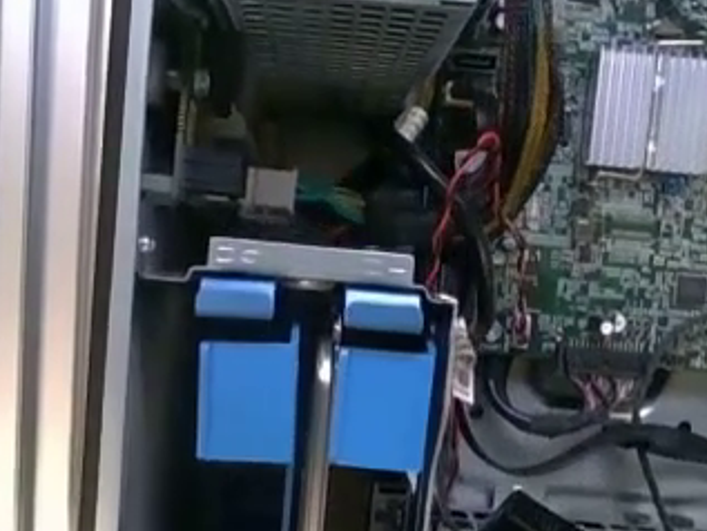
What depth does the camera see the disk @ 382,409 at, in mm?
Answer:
191
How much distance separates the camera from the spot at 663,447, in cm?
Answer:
32.4
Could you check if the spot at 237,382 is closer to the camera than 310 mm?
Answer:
Yes.
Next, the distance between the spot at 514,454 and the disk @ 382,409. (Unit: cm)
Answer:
16.6
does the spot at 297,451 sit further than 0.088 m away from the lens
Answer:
Yes.
